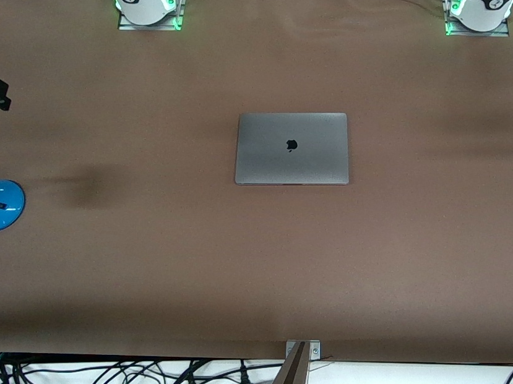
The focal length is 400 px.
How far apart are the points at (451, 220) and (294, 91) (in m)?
0.567
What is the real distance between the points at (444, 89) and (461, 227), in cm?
40.7
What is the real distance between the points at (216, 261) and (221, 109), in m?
0.431
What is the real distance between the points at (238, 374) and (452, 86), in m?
0.963
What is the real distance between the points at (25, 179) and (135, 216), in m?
0.330
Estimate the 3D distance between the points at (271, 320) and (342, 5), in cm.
94.0
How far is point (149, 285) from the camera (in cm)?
100.7
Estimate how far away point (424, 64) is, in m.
1.212
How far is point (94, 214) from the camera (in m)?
1.067
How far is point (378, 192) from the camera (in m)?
1.089
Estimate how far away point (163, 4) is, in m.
1.232
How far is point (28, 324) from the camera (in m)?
0.981
